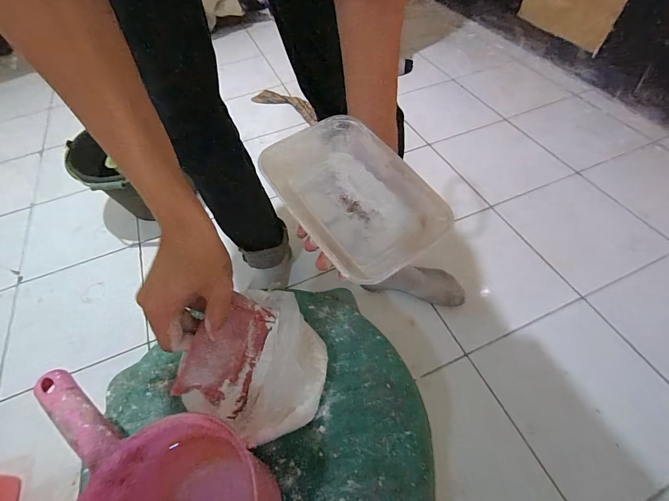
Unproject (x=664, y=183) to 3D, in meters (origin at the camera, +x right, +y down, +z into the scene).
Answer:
(0.907, -0.184, 0.884)

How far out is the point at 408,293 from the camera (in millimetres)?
722

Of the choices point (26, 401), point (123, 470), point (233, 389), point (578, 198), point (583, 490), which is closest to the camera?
point (123, 470)

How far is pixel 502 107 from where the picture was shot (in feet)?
4.410

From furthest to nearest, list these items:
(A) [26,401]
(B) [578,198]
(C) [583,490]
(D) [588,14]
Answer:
(D) [588,14] → (B) [578,198] → (A) [26,401] → (C) [583,490]

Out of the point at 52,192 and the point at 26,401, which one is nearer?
the point at 26,401

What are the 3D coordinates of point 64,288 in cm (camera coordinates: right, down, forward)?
(-65.9, 9.2, 78.3)

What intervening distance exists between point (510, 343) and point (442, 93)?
1265mm

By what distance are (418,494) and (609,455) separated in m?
0.427

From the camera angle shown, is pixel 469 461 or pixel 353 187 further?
pixel 469 461

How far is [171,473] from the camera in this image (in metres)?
0.296

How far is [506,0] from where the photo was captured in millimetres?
1343

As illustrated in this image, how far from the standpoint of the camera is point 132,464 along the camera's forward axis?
0.891 ft

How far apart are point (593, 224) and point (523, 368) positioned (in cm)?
53.3

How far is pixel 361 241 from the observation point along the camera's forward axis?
0.315m

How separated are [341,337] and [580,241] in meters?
0.846

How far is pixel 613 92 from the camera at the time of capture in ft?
3.516

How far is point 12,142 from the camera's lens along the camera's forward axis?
127.1 centimetres

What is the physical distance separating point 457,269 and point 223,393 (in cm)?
55.8

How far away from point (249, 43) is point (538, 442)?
1.972 meters

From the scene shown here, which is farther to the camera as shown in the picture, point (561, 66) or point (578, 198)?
point (561, 66)

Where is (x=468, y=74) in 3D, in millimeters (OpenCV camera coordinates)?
(595, -781, 1424)

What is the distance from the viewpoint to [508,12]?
4.424 ft
